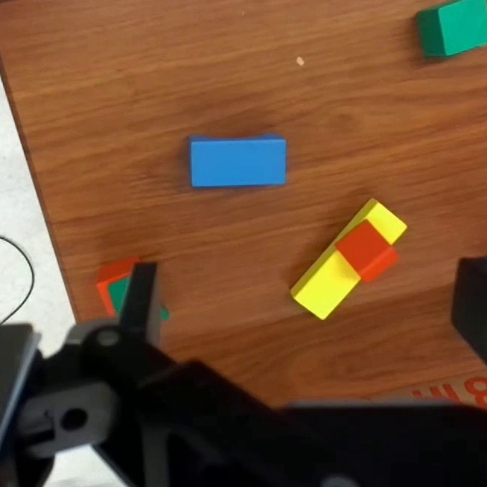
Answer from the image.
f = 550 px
3D dist the table @ (97,99) to the blue block @ (237,162):
10.4 cm
the blue block @ (237,162) real width:
3.2 cm
Euclidean the yellow plank @ (325,290)–the red wedge @ (365,249):
4.4 cm
the blue block @ (237,162) length estimate:
6.4 cm
